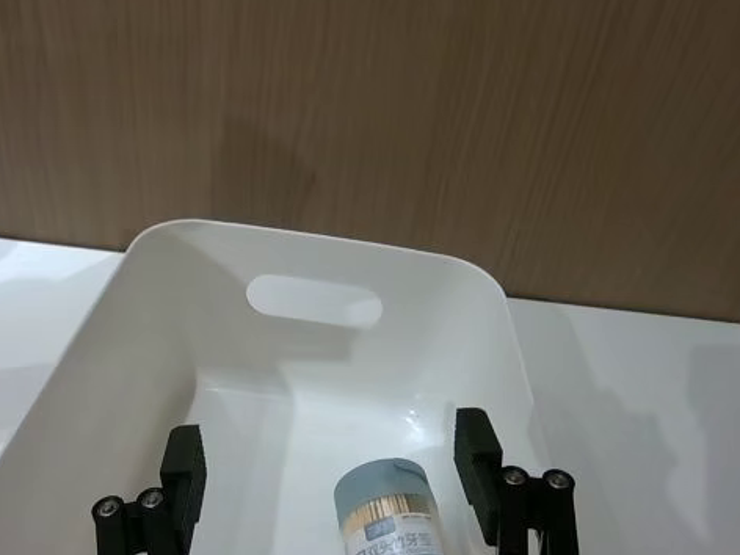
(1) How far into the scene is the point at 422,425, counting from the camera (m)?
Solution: 0.391 meters
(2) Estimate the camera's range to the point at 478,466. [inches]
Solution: 6.1 inches
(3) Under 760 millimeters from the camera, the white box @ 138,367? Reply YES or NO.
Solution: YES
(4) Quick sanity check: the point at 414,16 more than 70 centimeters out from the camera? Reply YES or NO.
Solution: NO
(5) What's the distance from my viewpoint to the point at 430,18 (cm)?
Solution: 38.7 centimeters
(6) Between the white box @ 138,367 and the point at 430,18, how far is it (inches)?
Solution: 10.8 inches
